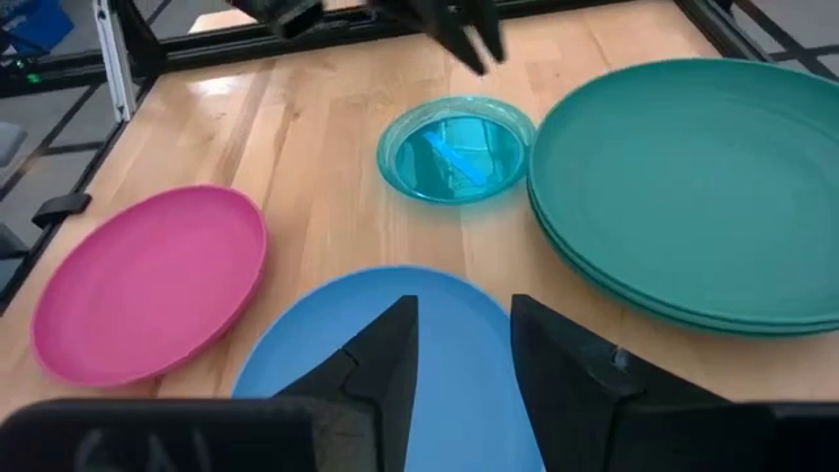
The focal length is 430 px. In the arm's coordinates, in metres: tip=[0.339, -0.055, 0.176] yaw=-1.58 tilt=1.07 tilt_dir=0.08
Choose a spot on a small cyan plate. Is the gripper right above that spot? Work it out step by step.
Small cyan plate: at (456, 150)
Going straight down, the gripper lands at: (489, 468)
Offset right in the picture: about -0.005 m
Offset up in the picture: about 0.284 m
Picture right, in the arm's axes = (cos(yaw), sin(yaw)) = (cos(-1.58), sin(-1.58)) = (-0.009, -1.000)
Picture up, in the arm's axes = (-sin(yaw), cos(yaw)) = (1.000, -0.009)
Move = offset right * picture right + offset up * picture up = -0.005 * (-0.009, -1.000) + 0.284 * (1.000, -0.009) = (0.284, 0.002) m
Target = tip + move = (0.339, -0.055) + (0.284, 0.002) = (0.623, -0.053) m
Distance to move = sqrt(0.284^2 + 0.002^2) = 0.284 m
Lined up (within 0.02 m)? 0.284 >= 0.02, so no
